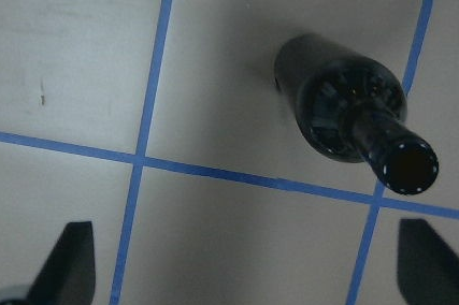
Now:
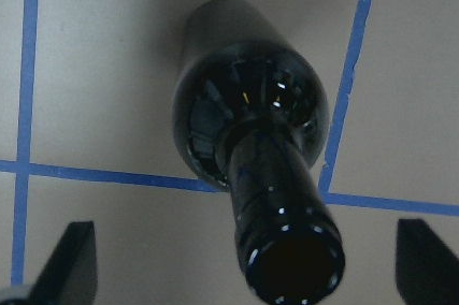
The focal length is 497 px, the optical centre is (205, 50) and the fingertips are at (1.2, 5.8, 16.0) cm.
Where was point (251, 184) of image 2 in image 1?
[374, 130]
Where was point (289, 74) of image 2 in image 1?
[382, 79]
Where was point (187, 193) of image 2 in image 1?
[265, 190]
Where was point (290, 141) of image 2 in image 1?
[389, 116]
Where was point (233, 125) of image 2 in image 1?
[348, 109]
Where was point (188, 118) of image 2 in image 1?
[311, 106]
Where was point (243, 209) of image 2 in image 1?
[371, 144]
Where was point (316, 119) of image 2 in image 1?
[399, 114]
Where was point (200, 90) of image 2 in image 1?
[318, 89]
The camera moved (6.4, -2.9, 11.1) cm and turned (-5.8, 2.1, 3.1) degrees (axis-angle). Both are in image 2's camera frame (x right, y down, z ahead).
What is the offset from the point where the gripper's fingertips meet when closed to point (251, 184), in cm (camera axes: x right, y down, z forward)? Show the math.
Same point in image 1: (374, 130)
Lens distortion: small
Corrected for the turn = (374, 130) rotated by (5.8, -2.1, -3.1) degrees = (355, 70)
Shift in y = 70 - 184 = -114 px
Pixels from centre = 70 - 50 = 20 px
Depth = (focal length * move down - pixels from centre * move ahead) / shift = (497 * (-2.9) - 20 * 11.1) / (-114) = (-1441.3 - 222) / (-114) = -1663.3 / (-114) = 14.6 cm
Right of the camera = (x - centre x) * depth / focal length = (251 - 205) * 14.6 / 497 = 1.4 cm
Down from the camera = (y - centre y) * depth / focal length = (184 - 50) * 14.6 / 497 = 3.9 cm
Offset = (right, down, depth) - fingertips = (1.4, 3.9, 14.6) - (1.2, 5.8, 16.0) = (0.2, -1.9, -1.4) cm
Between the fingers? no
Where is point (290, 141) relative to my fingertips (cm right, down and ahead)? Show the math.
Same point in image 1: (389, 116)
Lens distortion: small
Corrected for the turn = (389, 116) rotated by (5.8, -2.1, -3.1) degrees = (369, 55)
Shift in y = 55 - 141 = -86 px
Pixels from centre = 55 - 50 = 5 px
Depth = (focal length * move down - pixels from centre * move ahead) / shift = (497 * (-2.9) - 5 * 11.1) / (-86) = (-1441.3 - 55.5) / (-86) = -1496.8 / (-86) = 17.4 cm
Right of the camera = (x - centre x) * depth / focal length = (290 - 205) * 17.4 / 497 = 3.0 cm
Down from the camera = (y - centre y) * depth / focal length = (141 - 50) * 17.4 / 497 = 3.2 cm
Offset = (right, down, depth) - fingertips = (3.0, 3.2, 17.4) - (1.2, 5.8, 16.0) = (1.8, -2.6, 1.4) cm
Between the fingers? no
